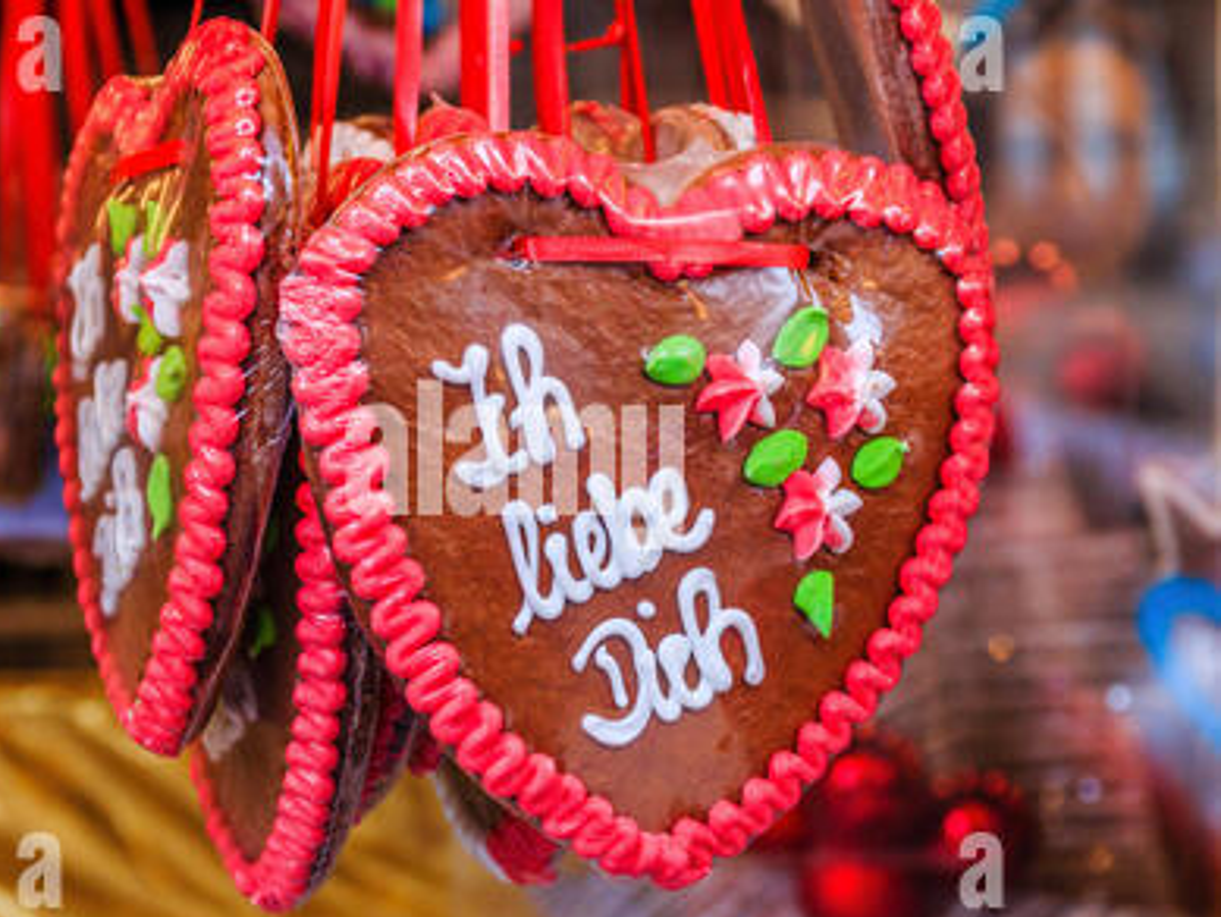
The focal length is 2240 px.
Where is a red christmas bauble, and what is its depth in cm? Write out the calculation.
Pixel: (864, 896)
Edges: (801, 887), (930, 902)
Size in the image = √((930 − 801)² + (902 − 887)²) = 130 px
Physical size ≈ 5.4 cm
Distance = focal length × physical size ÷ size in the image = 2240 × 5.4 ÷ 130 = 93.0 cm
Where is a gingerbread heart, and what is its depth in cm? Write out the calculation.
Pixel: (641, 469)
Edges: (528, 136), (761, 827)
Size in the image = √((761 − 528)² + (827 − 136)²) = 729 px
Physical size ≈ 16.4 cm
Distance = focal length × physical size ÷ size in the image = 2240 × 16.4 ÷ 729 = 50.4 cm
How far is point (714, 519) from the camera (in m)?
0.508
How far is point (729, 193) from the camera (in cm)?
50.6
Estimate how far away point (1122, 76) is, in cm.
125.7
